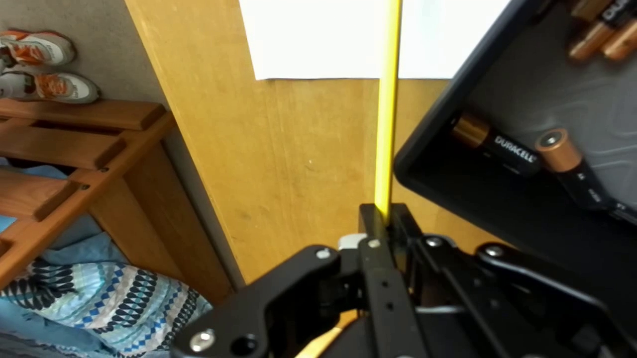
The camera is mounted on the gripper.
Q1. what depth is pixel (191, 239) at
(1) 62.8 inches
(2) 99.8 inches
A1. 1

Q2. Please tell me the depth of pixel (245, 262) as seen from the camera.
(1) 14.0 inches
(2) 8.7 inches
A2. 1

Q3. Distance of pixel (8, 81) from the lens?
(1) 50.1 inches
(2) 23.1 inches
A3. 1

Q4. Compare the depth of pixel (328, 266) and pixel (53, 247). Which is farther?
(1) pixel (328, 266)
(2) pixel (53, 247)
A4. 2

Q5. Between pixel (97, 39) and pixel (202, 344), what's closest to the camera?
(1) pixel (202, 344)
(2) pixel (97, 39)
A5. 1

